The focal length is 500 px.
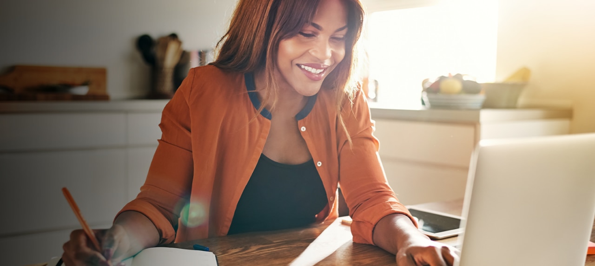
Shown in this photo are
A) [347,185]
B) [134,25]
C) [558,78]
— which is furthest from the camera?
[134,25]

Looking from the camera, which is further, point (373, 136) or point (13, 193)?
point (13, 193)

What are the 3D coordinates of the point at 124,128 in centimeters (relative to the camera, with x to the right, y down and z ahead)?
(-74, -2, 216)

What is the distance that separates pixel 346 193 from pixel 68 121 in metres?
1.41

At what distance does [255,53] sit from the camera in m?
1.07

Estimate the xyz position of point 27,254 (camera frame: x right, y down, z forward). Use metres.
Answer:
(-1.06, 0.48, 1.98)

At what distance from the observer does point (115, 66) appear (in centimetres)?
235

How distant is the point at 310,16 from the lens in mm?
1039

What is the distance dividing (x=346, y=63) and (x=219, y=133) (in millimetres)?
333

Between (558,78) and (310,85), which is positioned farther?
(558,78)

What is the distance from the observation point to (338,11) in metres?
1.07

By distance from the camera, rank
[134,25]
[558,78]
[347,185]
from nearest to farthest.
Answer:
1. [347,185]
2. [558,78]
3. [134,25]

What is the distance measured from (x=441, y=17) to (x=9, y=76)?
6.23ft

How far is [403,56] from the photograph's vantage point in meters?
2.56

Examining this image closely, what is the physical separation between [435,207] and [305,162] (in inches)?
13.8

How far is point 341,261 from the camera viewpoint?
775mm

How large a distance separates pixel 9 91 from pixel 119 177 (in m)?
0.56

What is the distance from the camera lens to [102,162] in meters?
2.12

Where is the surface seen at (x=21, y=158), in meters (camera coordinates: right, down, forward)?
(-1.07, 0.10, 1.95)

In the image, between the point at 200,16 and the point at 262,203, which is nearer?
the point at 262,203

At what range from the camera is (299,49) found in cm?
106

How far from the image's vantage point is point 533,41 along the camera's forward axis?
1.95m

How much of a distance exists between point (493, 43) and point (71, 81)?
1.83m
